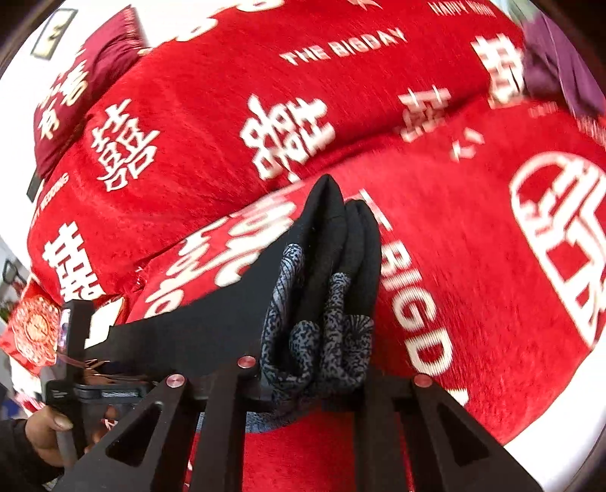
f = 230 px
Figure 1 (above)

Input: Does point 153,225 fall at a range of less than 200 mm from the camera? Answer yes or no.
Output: no
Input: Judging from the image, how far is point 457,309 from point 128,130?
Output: 745 mm
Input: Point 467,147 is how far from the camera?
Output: 281 mm
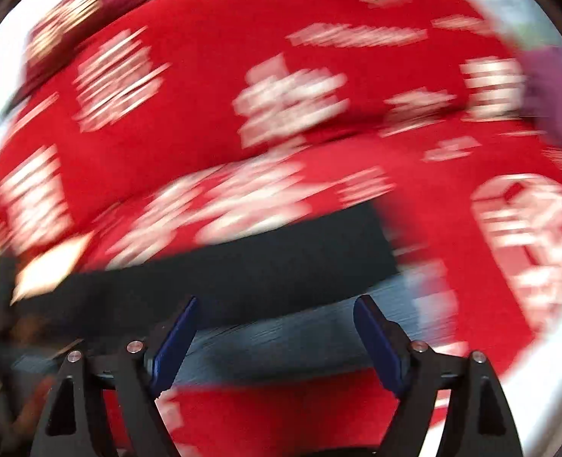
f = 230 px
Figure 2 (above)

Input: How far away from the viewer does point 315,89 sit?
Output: 409 mm
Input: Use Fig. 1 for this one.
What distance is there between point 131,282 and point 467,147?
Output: 926 mm
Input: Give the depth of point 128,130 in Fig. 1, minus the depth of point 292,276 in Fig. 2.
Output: 229 mm
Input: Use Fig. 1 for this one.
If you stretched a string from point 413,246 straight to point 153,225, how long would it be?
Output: 574 mm
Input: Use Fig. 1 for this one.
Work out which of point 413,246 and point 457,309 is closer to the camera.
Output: point 457,309
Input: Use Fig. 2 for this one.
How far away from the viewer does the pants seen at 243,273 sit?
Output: 219 mm
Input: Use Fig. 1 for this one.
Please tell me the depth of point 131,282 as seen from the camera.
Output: 612 mm
